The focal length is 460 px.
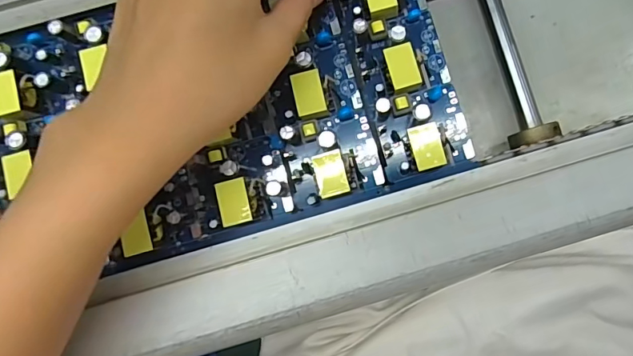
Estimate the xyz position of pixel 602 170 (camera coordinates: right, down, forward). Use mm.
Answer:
(140, -3, 212)

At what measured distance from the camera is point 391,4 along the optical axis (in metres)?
0.23

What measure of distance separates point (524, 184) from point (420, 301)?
16.7 cm

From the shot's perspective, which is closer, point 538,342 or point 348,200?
point 348,200

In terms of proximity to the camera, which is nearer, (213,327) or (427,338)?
(213,327)

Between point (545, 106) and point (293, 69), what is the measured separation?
211 mm

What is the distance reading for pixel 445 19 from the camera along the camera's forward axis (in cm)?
34.8

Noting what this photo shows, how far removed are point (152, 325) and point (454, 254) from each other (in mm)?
148

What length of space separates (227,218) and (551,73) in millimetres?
261

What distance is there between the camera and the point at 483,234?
0.719ft

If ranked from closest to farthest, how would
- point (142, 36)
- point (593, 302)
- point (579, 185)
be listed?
1. point (142, 36)
2. point (579, 185)
3. point (593, 302)

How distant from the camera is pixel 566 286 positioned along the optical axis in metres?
0.34

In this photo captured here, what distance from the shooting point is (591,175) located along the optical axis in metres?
0.21

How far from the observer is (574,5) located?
0.32 metres

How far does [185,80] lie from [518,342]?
1.006ft

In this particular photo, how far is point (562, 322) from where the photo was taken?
0.34 meters

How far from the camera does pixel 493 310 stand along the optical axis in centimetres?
35.0

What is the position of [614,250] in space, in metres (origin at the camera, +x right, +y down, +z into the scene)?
(0.238, 0.059, 0.350)

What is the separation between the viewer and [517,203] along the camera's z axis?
0.22 m

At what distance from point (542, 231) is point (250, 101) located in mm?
150

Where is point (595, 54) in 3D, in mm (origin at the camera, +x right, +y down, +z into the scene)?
(213, -94, 326)

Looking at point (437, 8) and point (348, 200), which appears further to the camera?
point (437, 8)

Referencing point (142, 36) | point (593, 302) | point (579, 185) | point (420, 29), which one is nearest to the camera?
point (142, 36)
